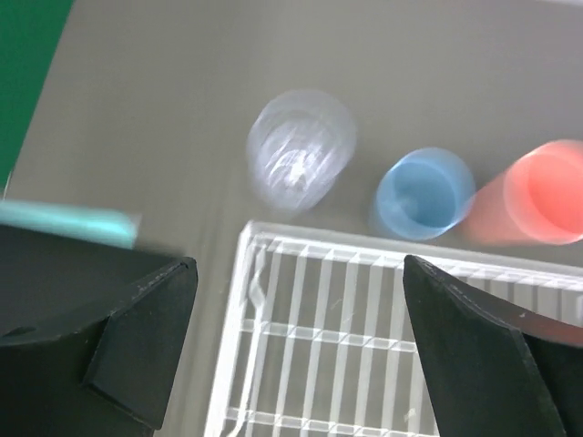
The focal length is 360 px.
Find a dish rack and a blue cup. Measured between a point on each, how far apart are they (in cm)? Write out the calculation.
Dish rack: pixel (319, 357), depth ≈ 38.7 cm
Blue cup: pixel (424, 196), depth ≈ 41.0 cm
Offset across the image ≈ 21.6 cm
Depth offset = 41.0 − 38.7 = 2.3 cm
Distance = √(offset across the image² + depth offset²) = √(21.6² + 2.3²) = 21.7 cm
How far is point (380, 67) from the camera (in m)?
0.45
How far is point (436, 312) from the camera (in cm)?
11.0
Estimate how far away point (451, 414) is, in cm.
10.1
